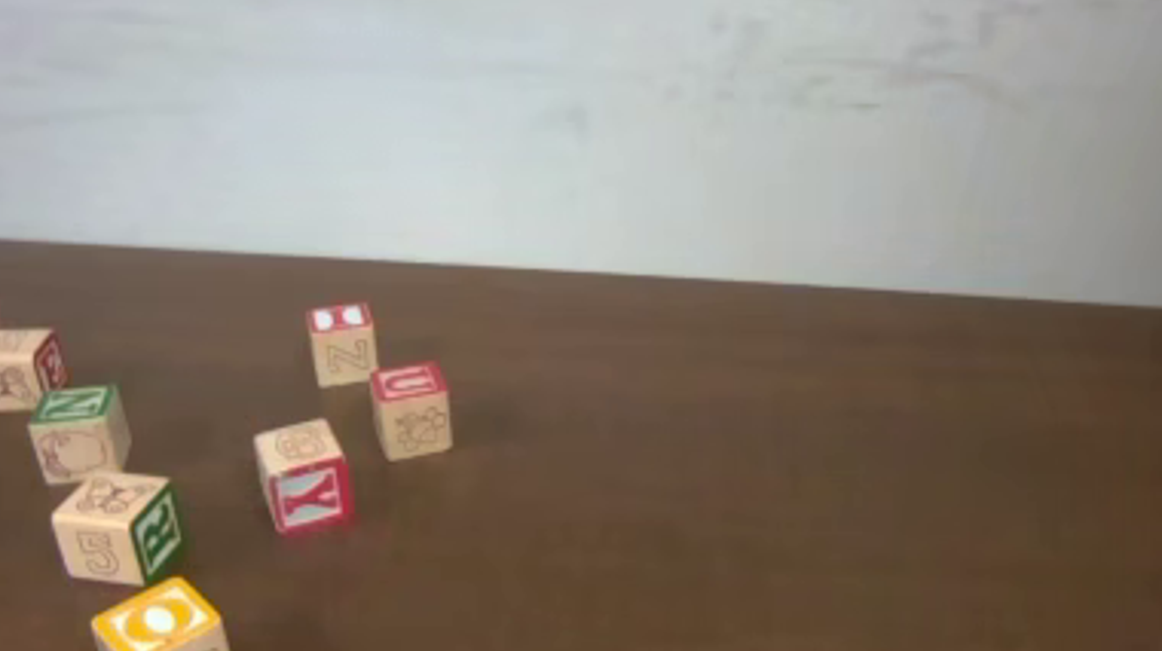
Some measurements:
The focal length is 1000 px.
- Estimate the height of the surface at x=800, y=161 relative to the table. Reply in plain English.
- Relative to the table, the height of the surface at x=800, y=161 is 80 mm.
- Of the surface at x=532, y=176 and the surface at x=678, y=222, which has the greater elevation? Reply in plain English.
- Of the surface at x=532, y=176 and the surface at x=678, y=222, the surface at x=532, y=176 is higher.
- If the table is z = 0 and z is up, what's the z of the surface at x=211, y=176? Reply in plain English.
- The surface at x=211, y=176 is 52 mm above the table.
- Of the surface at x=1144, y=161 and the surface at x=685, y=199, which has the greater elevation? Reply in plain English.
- Of the surface at x=1144, y=161 and the surface at x=685, y=199, the surface at x=1144, y=161 is higher.
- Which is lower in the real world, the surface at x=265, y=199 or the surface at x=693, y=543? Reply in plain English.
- The one that's lower is the surface at x=693, y=543.
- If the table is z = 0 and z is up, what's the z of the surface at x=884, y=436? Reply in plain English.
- Measured up from the table, the surface at x=884, y=436 is at 0 mm.
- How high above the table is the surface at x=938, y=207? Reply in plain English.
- The surface at x=938, y=207 is 57 mm above the table.
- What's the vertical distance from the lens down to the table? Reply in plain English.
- The camera is 250 mm above the table.
